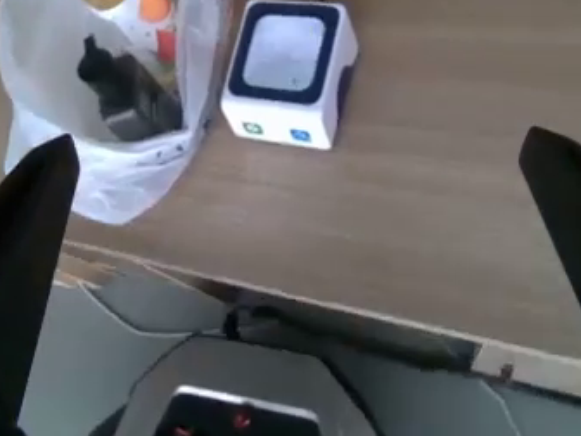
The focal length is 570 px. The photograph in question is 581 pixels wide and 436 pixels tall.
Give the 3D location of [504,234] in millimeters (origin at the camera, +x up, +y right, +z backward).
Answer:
(-12, 163, -447)

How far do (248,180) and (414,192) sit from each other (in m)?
0.14

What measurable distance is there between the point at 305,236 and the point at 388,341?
2.293 feet

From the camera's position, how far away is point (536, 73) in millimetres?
482

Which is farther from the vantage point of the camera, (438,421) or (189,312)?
(189,312)

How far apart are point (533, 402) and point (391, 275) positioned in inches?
29.16

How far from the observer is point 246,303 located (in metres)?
1.21

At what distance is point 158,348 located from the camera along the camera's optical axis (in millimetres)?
1237

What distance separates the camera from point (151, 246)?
1.679 ft

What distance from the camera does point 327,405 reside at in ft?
3.12

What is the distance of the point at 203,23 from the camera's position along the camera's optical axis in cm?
50.1

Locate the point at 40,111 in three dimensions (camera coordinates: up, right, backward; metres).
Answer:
(0.098, -0.231, -0.506)

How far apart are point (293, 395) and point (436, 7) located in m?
0.68

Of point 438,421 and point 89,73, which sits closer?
point 89,73

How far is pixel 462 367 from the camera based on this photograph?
3.543 ft

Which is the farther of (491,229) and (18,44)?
(18,44)

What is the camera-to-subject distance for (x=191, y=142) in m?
0.50
